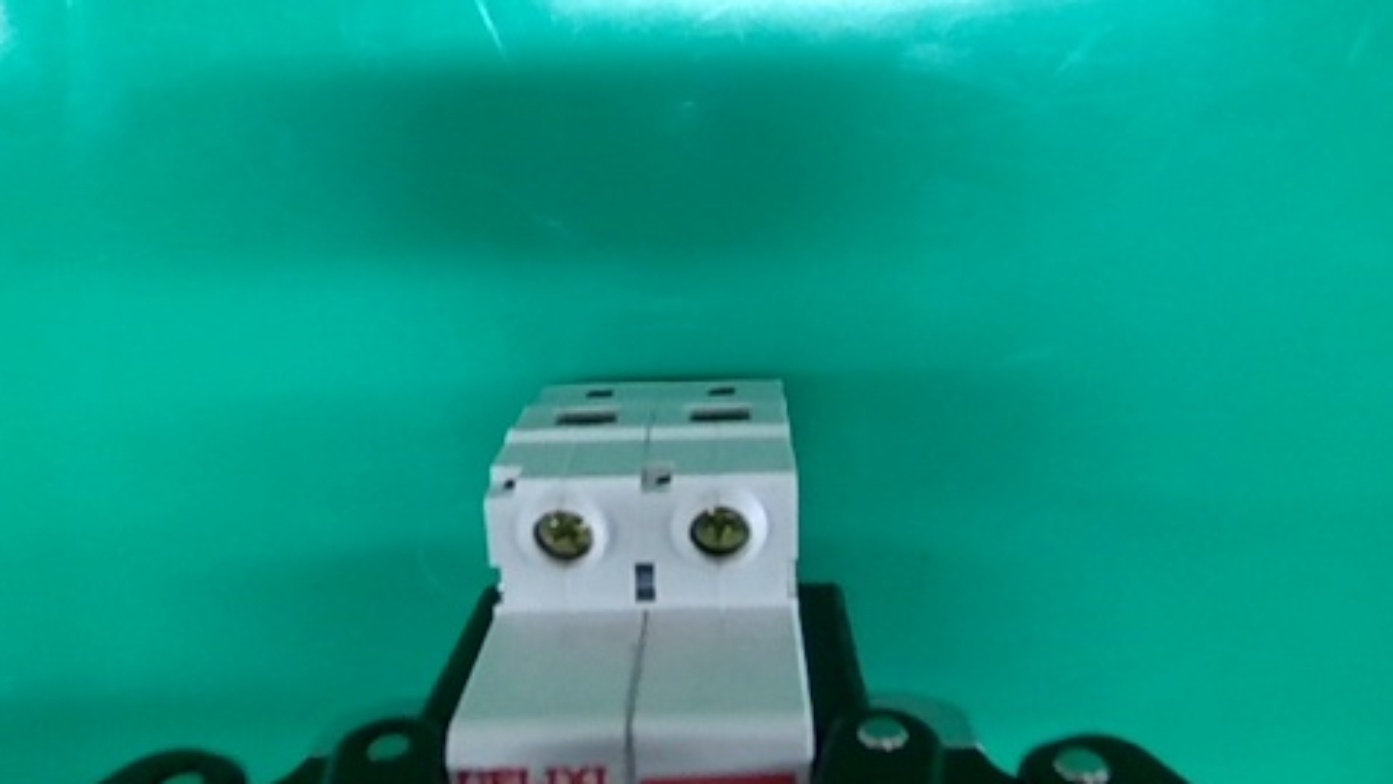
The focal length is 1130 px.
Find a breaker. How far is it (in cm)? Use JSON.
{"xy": [628, 753], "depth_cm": 11.0}
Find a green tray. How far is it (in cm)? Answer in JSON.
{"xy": [1062, 24], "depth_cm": 16.2}
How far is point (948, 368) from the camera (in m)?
0.171
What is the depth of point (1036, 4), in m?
0.162
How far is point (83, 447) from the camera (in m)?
0.175
